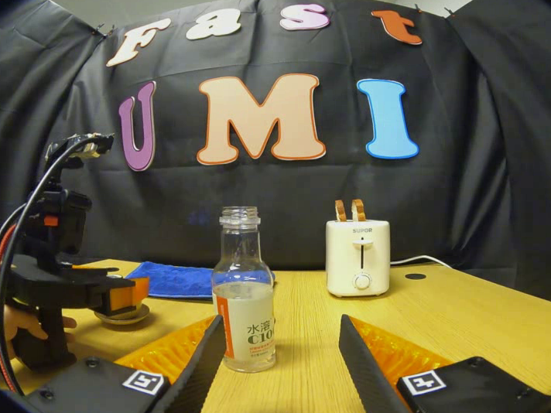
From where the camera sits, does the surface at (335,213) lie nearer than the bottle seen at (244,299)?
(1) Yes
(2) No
(2) No

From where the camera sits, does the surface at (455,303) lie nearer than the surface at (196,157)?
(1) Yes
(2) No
(1) Yes

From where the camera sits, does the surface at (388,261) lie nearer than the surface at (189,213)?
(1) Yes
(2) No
(1) Yes

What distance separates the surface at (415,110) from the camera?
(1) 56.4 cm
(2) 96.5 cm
(1) 56.4 cm

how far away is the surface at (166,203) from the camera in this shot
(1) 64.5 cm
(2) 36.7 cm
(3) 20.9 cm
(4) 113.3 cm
(1) 64.5 cm

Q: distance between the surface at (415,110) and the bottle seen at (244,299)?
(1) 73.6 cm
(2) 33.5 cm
(1) 73.6 cm

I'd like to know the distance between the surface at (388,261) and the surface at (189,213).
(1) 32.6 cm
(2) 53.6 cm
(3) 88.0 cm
(2) 53.6 cm

